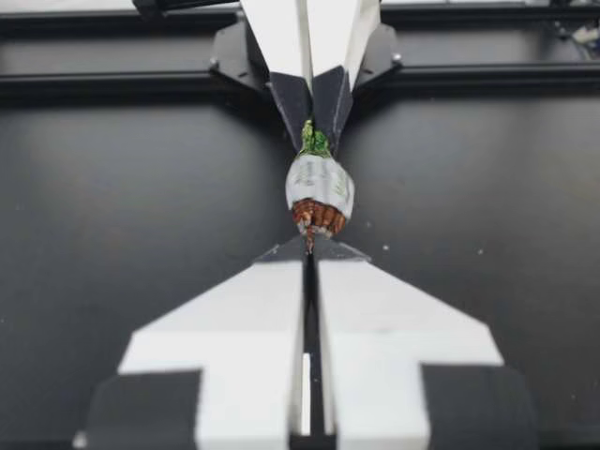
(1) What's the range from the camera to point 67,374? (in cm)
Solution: 36.4 centimeters
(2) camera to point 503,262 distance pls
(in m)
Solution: 0.425 meters
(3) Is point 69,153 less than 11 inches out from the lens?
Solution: No
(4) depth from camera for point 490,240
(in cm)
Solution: 44.1 centimeters
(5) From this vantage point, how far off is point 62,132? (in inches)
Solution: 22.1 inches
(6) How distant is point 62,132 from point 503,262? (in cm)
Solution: 41.3 centimeters
